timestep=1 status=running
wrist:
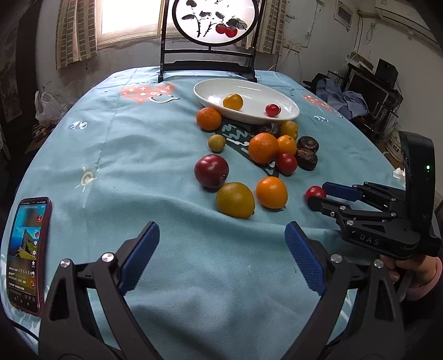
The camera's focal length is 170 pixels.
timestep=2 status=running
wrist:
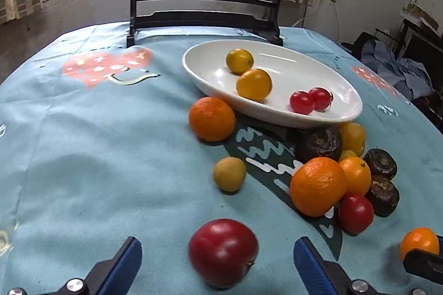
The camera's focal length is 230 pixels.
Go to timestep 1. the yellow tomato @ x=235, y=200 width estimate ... 4 cm.
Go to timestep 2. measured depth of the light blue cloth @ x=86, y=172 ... 17 cm.
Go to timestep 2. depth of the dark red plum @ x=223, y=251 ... 11 cm.
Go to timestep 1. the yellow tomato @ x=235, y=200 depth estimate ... 16 cm.
